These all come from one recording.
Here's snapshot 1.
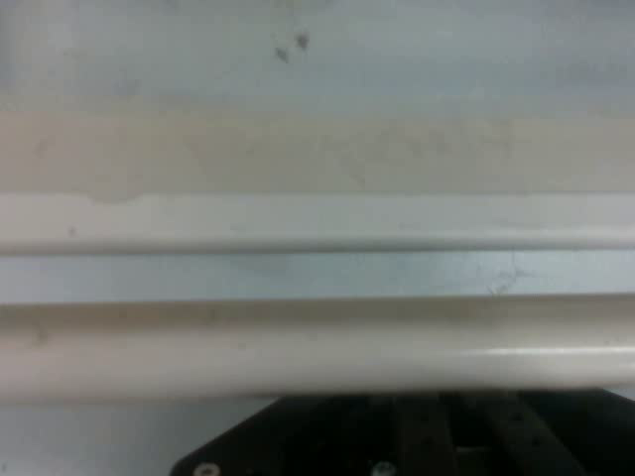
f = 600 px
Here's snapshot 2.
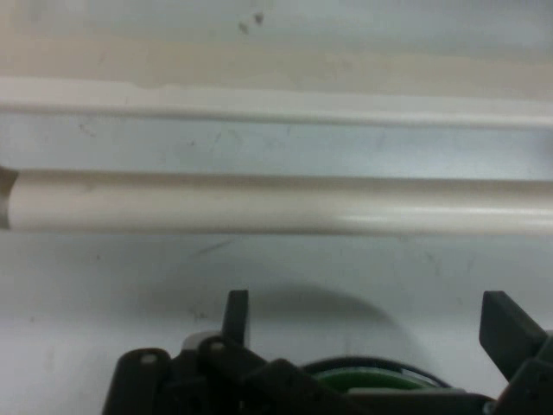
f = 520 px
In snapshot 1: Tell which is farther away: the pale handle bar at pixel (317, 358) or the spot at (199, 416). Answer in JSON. {"result": "spot at (199, 416)"}
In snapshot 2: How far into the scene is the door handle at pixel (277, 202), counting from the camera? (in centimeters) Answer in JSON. {"result_cm": 19.2}
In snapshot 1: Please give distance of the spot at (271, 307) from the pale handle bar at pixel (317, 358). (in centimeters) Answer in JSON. {"result_cm": 1.9}
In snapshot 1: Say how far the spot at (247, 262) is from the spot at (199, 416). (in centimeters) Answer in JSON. {"result_cm": 6.7}
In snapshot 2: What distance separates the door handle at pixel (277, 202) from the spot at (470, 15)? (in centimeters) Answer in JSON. {"result_cm": 26.2}
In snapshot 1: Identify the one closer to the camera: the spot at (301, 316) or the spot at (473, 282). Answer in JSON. {"result": "spot at (301, 316)"}
